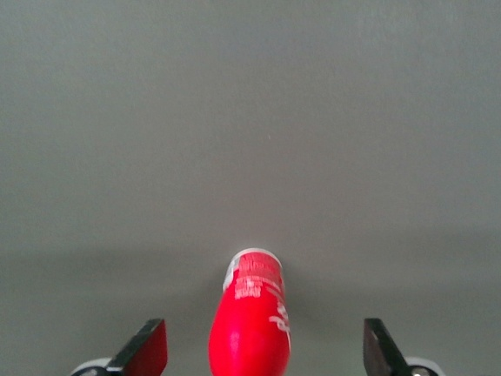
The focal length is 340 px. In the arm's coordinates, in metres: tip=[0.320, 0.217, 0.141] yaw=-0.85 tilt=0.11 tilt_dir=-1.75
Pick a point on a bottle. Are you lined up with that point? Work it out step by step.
Bottle: at (250, 336)
Where the gripper would land: (260, 232)
Error right in the picture ≈ -0.007 m
Error up in the picture ≈ -0.022 m
Picture right, in the arm's axes = (cos(yaw), sin(yaw)) = (cos(-0.85), sin(-0.85)) = (0.660, -0.751)
Picture up, in the arm's axes = (-sin(yaw), cos(yaw)) = (0.751, 0.660)
Move = error right × picture right + error up × picture up = -0.007 × (0.660, -0.751) + (-0.022) × (0.751, 0.660) = (-0.021, -0.009) m
Target = tip + move = (0.320, 0.217) + (-0.021, -0.009) = (0.299, 0.208) m
Distance to move = √((-0.021)² + (-0.009)²) = 0.023 m
Lined up (within 0.02 m)? 0.023 ≥ 0.02, so no
